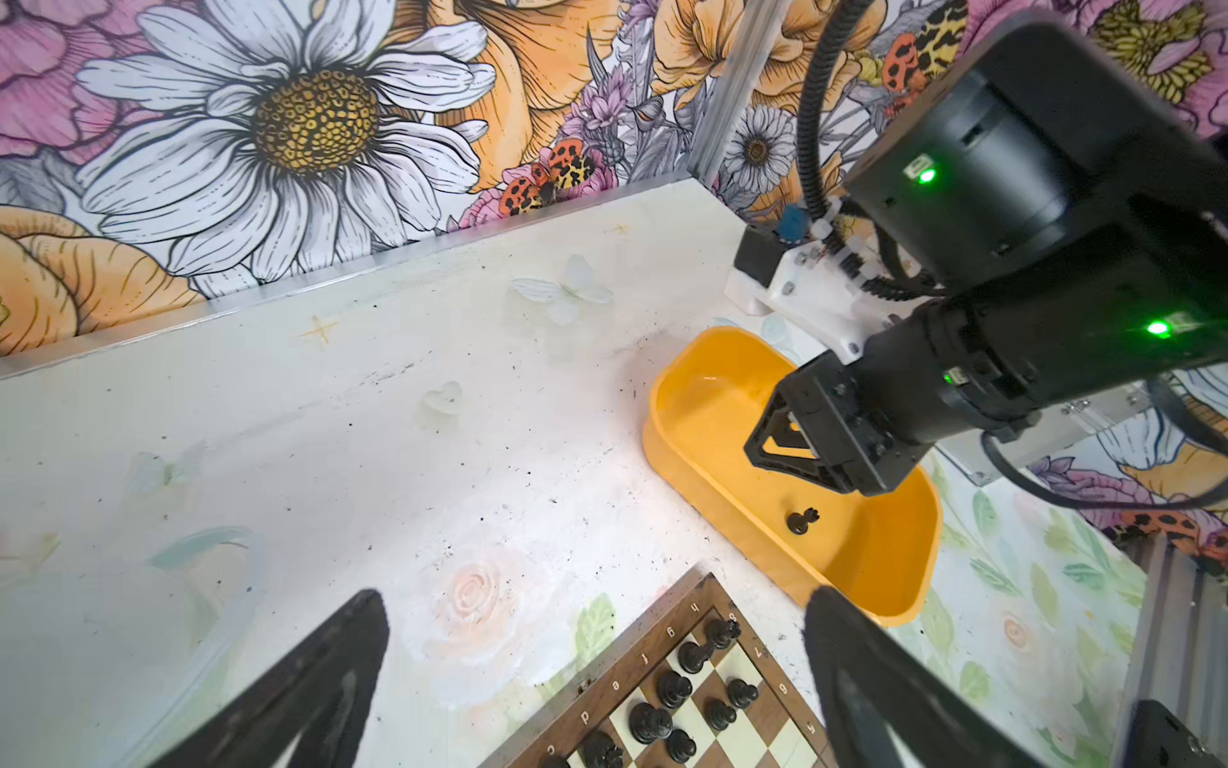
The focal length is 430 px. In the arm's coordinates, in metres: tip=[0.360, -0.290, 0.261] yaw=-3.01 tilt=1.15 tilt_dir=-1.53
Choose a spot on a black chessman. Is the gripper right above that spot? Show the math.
Black chessman: pixel (650, 724)
Going straight down, the gripper lands at: (521, 703)
Error right in the image: about 0.078 m
Error up in the image: about -0.011 m
Image right, in the arm's axes = (cos(yaw), sin(yaw)) = (cos(-3.01), sin(-3.01)) = (-0.991, -0.131)
Image up, in the arm's axes = (-sin(yaw), cos(yaw)) = (0.131, -0.991)
Move = error right * image right + error up * image up = 0.078 * (-0.991, -0.131) + (-0.011) * (0.131, -0.991) = (-0.079, 0.001) m
Goal = tip + move = (0.360, -0.290) + (-0.079, 0.001) = (0.281, -0.289) m
Distance to move = sqrt((-0.079)^2 + 0.001^2) = 0.079 m
Lined up (within 0.02 m)? 0.079 >= 0.02, so no
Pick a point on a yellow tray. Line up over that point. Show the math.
Yellow tray: pixel (867, 550)
Going straight down, the gripper lands at: (521, 703)
Error right in the image: about 0.297 m
Error up in the image: about 0.103 m
Image right, in the arm's axes = (cos(yaw), sin(yaw)) = (cos(-3.01), sin(-3.01)) = (-0.991, -0.131)
Image up, in the arm's axes = (-sin(yaw), cos(yaw)) = (0.131, -0.991)
Move = error right * image right + error up * image up = 0.297 * (-0.991, -0.131) + 0.103 * (0.131, -0.991) = (-0.281, -0.141) m
Goal = tip + move = (0.360, -0.290) + (-0.281, -0.141) = (0.079, -0.431) m
Distance to move = sqrt((-0.281)^2 + (-0.141)^2) = 0.314 m
Lined up before moving (within 0.02 m)? 0.314 >= 0.02, so no
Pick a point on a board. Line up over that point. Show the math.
Board: pixel (774, 737)
Going straight down, the gripper lands at: (521, 703)
Error right in the image: about 0.167 m
Error up in the image: about -0.018 m
Image right, in the arm's axes = (cos(yaw), sin(yaw)) = (cos(-3.01), sin(-3.01)) = (-0.991, -0.131)
Image up, in the arm's axes = (-sin(yaw), cos(yaw)) = (0.131, -0.991)
Move = error right * image right + error up * image up = 0.167 * (-0.991, -0.131) + (-0.018) * (0.131, -0.991) = (-0.168, -0.004) m
Goal = tip + move = (0.360, -0.290) + (-0.168, -0.004) = (0.192, -0.294) m
Distance to move = sqrt((-0.168)^2 + (-0.004)^2) = 0.168 m
Lined up before moving (within 0.02 m)? 0.168 >= 0.02, so no
